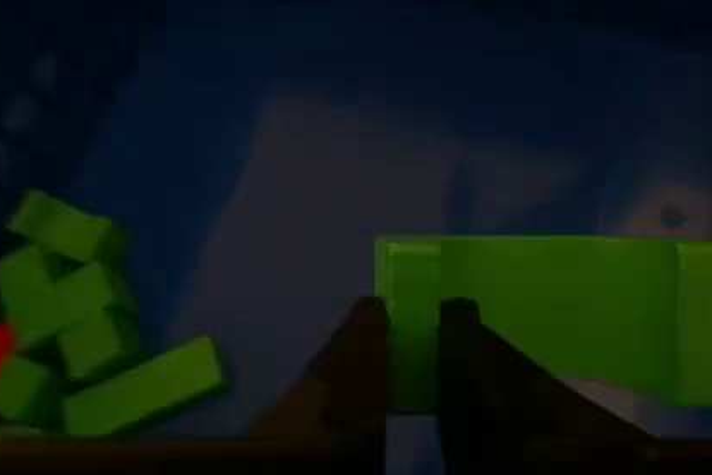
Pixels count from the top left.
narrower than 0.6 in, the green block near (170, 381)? No.
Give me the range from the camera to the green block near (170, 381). 11.4 in.
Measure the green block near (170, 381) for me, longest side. 3.4 in.
